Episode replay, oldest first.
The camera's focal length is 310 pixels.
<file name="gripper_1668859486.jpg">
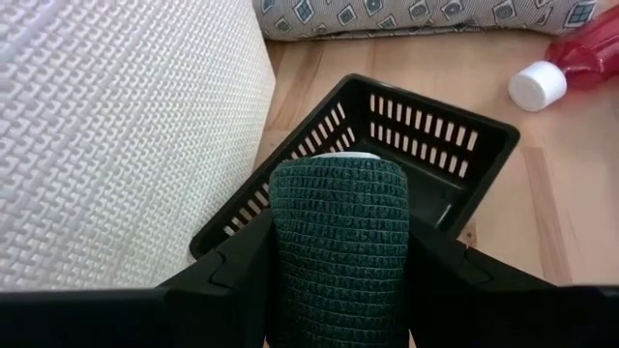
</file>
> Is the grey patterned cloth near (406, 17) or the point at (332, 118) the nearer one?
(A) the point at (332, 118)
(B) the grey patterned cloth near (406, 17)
A
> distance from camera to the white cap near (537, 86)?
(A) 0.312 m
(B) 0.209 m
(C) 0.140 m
B
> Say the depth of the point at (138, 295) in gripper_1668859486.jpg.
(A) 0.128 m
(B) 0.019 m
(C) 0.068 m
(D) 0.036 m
D
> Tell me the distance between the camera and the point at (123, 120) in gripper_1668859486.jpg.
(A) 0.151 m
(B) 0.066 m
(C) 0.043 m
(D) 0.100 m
A
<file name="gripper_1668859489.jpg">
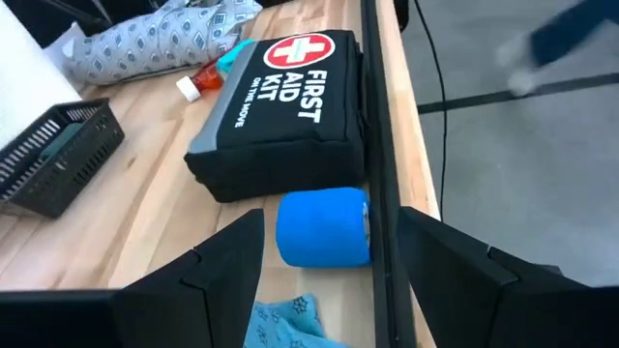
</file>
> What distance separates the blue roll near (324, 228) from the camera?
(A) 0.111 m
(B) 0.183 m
B
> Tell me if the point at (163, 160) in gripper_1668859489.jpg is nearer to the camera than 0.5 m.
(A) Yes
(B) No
A
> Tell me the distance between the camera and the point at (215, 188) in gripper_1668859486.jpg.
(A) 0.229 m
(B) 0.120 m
A
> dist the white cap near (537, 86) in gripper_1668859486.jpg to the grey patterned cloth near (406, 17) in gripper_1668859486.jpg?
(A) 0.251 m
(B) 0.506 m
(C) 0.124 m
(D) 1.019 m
C
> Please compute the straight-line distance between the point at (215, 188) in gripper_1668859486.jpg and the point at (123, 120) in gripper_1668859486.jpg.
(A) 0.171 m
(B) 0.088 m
B
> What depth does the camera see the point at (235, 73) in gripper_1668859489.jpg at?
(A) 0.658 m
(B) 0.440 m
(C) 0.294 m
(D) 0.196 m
C
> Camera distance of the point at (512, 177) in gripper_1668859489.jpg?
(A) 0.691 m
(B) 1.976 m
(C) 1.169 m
C
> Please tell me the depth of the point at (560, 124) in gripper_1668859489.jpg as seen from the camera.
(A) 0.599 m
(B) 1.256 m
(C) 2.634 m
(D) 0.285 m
B
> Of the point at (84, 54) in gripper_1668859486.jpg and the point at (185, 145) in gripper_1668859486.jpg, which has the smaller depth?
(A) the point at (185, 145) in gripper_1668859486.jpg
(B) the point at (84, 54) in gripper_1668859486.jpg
B
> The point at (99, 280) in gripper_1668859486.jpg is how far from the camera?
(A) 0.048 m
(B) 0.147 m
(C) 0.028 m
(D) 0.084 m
B
